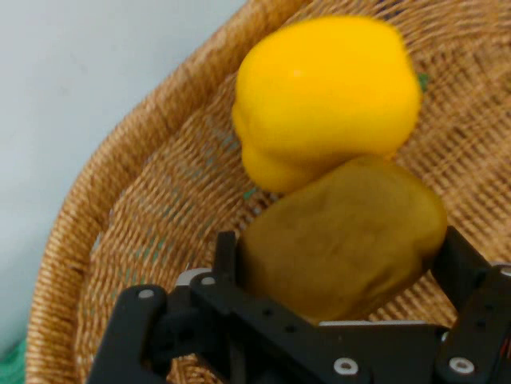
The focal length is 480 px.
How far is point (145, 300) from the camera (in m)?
0.13
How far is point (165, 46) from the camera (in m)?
0.31
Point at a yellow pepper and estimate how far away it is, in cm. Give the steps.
Location: (323, 96)
Endpoints: (235, 127), (411, 65)
Apparent size = √((411 - 235)² + (127 - 65)²) = 187 px
Real size ≈ 7.4 cm
Distance from the camera = focal length · real size / apparent size = 480 · 7.4 / 187 = 19.0 cm
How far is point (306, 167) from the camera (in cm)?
19.2
